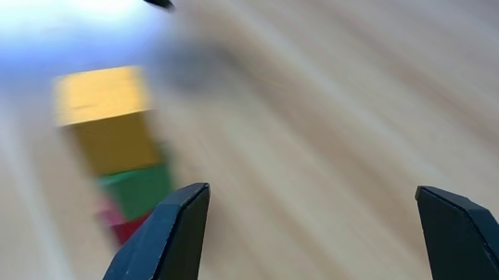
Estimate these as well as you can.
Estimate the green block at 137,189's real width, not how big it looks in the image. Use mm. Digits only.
35
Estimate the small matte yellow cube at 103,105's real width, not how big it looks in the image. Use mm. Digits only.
35
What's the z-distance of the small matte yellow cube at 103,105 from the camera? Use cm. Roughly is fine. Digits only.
18
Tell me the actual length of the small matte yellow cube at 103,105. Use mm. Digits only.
55
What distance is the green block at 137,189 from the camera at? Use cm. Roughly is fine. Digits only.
21
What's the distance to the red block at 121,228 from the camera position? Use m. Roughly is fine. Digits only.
0.22
